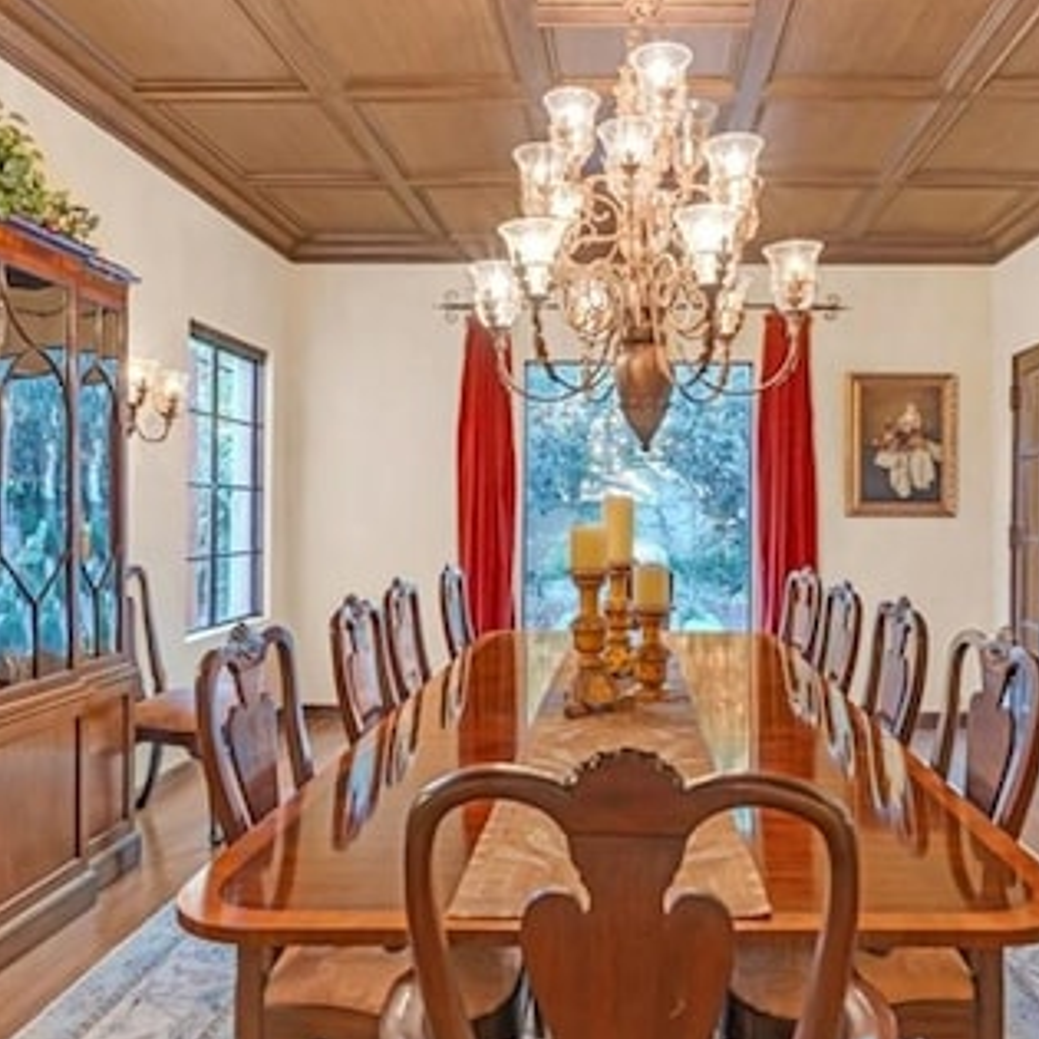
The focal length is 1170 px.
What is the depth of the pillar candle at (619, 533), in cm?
279.7
